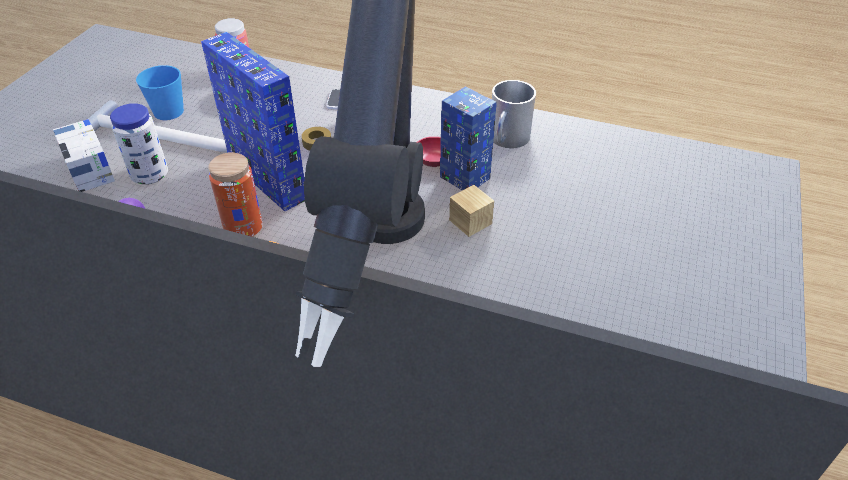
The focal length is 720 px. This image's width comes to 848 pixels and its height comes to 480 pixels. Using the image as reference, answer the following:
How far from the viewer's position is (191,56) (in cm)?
171.6

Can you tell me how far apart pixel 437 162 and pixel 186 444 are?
33.57 inches

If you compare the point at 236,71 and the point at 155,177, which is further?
the point at 155,177

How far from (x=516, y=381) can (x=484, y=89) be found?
1.960 m

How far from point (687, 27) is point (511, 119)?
214.7cm

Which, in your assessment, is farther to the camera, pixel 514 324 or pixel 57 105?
pixel 57 105

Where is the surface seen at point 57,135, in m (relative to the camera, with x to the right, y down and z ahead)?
(-0.698, -0.199, 1.366)

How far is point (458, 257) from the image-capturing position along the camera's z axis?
1235 mm

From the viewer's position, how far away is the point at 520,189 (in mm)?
1365

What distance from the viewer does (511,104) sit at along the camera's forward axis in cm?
138.5

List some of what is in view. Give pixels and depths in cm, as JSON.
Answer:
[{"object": "mug", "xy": [513, 114], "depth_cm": 140.0}, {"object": "jar", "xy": [138, 143], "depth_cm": 130.3}]

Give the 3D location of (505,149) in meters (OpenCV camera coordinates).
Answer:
(0.165, -0.184, 1.455)

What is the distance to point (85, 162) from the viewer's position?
4.348 feet

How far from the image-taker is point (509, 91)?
1.459 m

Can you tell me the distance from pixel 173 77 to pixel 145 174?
0.285 meters

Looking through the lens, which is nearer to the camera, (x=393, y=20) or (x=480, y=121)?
(x=393, y=20)

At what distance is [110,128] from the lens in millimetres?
1497

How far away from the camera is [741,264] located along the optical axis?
1.224 metres
